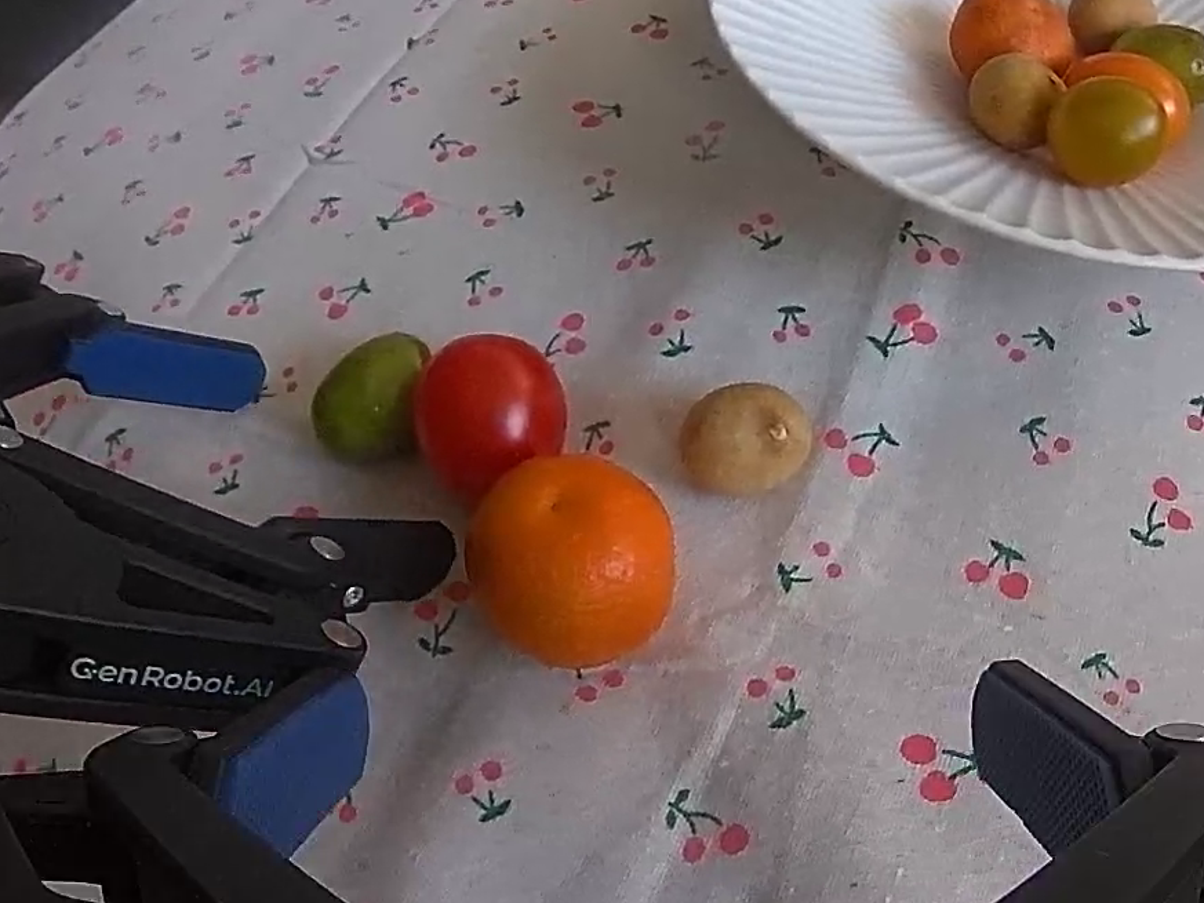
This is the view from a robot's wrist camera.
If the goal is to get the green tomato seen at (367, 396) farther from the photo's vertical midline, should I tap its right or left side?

right

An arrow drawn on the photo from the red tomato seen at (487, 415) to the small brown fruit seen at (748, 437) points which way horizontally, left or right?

right

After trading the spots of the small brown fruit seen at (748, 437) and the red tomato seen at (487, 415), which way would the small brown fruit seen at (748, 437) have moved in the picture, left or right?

left

